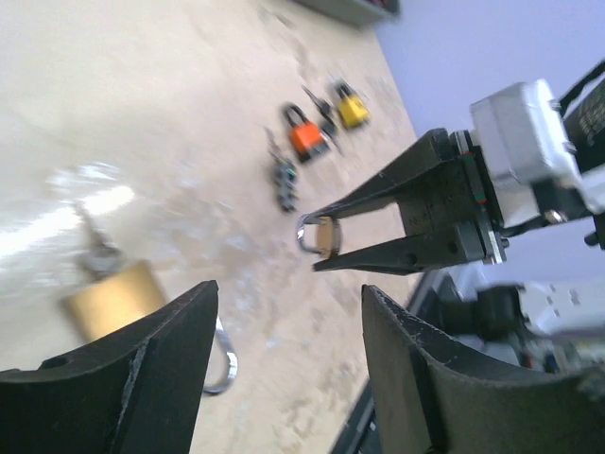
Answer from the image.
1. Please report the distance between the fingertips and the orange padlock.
Distance from the fingertips to the orange padlock: 0.309m.
